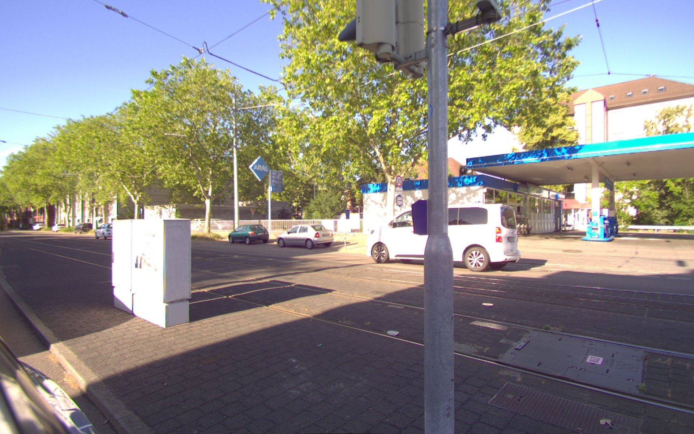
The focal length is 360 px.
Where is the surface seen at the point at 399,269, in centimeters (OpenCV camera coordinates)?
(162, 148, 1017)

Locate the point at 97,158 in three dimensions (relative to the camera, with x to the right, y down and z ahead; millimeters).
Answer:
(-28787, -6599, 42509)

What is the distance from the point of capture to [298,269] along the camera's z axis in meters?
10.5

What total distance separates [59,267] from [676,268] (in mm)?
19386

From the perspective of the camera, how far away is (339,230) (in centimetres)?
2538

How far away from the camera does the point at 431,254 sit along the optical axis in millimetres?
10850

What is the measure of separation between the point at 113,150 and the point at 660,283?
145 feet

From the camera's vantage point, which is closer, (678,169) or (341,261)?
(341,261)

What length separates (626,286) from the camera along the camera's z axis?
7.45 metres

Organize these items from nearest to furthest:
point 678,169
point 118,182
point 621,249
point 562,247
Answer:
1. point 621,249
2. point 562,247
3. point 678,169
4. point 118,182

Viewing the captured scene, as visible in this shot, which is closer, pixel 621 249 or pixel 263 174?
pixel 621 249

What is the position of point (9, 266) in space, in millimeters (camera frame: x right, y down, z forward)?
(-11413, 1697, 12384)

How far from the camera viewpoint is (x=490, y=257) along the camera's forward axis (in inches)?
384

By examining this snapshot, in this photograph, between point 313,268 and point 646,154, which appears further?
point 646,154

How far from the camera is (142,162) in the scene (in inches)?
1541

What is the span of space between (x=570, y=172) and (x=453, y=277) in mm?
22292

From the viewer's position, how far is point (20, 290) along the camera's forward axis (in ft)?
25.0

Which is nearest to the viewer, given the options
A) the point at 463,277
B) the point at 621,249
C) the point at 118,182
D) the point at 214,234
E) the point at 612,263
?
the point at 463,277

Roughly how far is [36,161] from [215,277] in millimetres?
70825

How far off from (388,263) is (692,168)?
24.5 meters

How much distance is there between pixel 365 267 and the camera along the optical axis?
10.7 meters

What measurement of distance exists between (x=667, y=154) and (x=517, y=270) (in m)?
15.4

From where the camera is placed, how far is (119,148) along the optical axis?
39384mm
